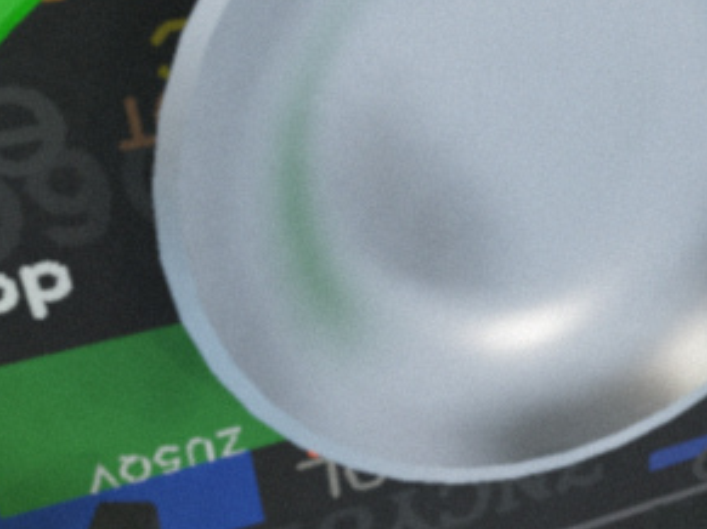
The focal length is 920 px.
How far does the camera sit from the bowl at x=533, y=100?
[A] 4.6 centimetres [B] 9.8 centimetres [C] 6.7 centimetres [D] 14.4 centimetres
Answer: [D] 14.4 centimetres
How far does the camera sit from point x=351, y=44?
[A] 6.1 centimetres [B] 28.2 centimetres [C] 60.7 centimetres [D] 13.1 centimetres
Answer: [D] 13.1 centimetres
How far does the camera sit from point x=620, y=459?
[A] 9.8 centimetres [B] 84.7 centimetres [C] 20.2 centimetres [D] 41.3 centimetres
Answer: [C] 20.2 centimetres
